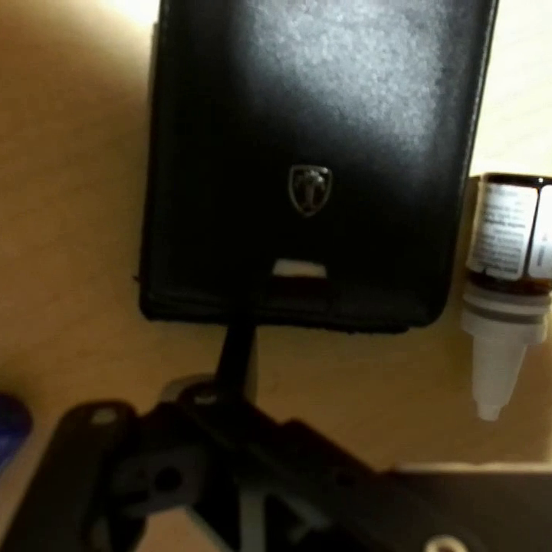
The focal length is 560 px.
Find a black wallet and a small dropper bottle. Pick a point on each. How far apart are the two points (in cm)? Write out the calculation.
Black wallet: at (315, 100), depth ≈ 13.5 cm
Small dropper bottle: at (523, 200), depth ≈ 15.9 cm
Difference across the image ≈ 6.3 cm
Depth difference = 15.9 - 13.5 = 2.4 cm
Distance = sqrt(difference across the image^2 + depth difference^2) = sqrt(6.3^2 + 2.4^2) = 6.7 cm
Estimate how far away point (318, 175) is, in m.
0.139
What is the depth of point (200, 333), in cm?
16.6
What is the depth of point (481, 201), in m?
0.169
